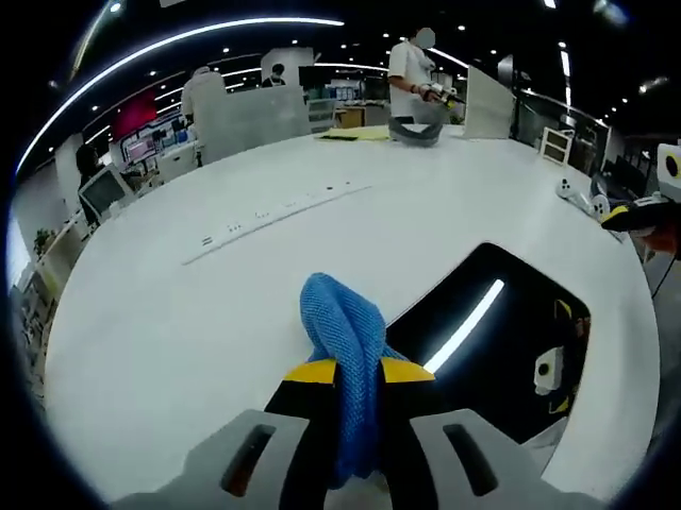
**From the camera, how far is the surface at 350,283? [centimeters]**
Approx. 18.8 centimeters.

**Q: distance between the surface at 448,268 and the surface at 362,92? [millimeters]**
Approx. 6447 millimeters.

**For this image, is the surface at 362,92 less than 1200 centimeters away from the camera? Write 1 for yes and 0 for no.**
1

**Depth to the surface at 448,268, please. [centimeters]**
Approx. 19.7 centimeters.

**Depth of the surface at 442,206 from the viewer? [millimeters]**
Approx. 290 millimeters.

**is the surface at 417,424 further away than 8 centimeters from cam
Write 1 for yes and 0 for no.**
0

